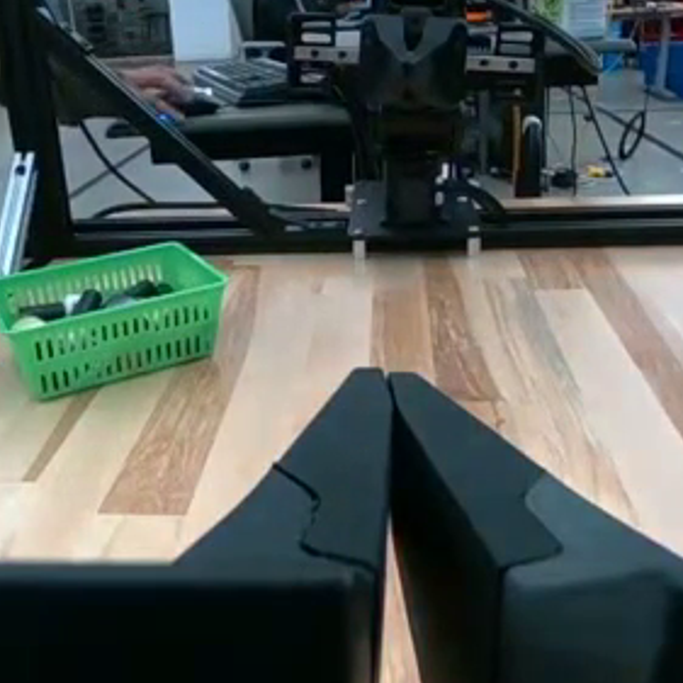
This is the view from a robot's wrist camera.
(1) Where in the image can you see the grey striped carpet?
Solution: Not found
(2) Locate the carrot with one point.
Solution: No carrot in this image
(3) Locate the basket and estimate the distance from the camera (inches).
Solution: [113, 322], 21 inches
